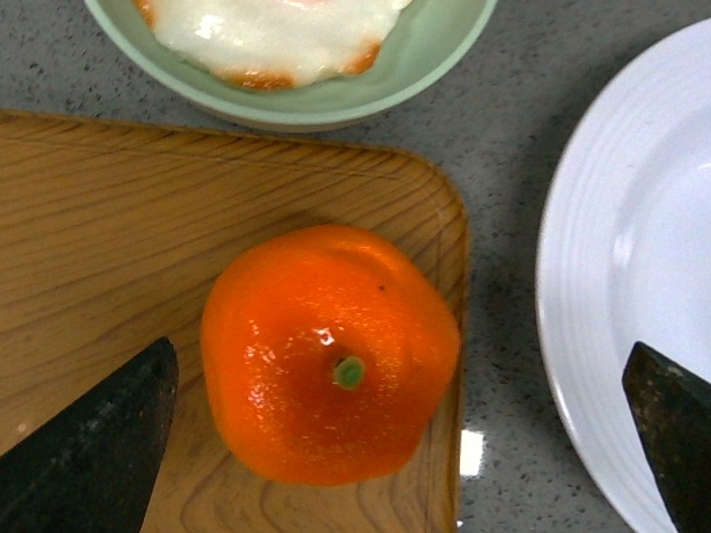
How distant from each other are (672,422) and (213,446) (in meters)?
0.141

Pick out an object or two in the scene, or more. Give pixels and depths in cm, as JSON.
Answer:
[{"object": "plate", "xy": [672, 227], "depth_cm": 22.4}, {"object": "orange", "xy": [331, 350], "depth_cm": 13.3}]

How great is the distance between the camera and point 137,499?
0.284ft

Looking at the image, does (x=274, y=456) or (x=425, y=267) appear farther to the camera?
(x=425, y=267)

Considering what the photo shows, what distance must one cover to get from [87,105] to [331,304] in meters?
0.134

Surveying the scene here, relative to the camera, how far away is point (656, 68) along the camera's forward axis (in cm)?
20.0

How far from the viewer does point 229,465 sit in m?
0.182

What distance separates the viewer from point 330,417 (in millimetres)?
131

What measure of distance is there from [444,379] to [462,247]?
0.073 metres

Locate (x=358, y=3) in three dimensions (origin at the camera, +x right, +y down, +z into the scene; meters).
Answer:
(0.001, -0.096, 0.195)

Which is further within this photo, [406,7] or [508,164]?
[508,164]

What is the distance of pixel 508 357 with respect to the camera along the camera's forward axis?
0.694 feet

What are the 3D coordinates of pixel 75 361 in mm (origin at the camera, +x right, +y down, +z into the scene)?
(-93, 31, 177)

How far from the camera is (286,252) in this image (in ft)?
0.466

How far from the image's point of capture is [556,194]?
0.188 metres

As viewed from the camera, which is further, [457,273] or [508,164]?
[508,164]

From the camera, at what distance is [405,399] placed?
13.5cm

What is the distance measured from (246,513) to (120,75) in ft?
0.544
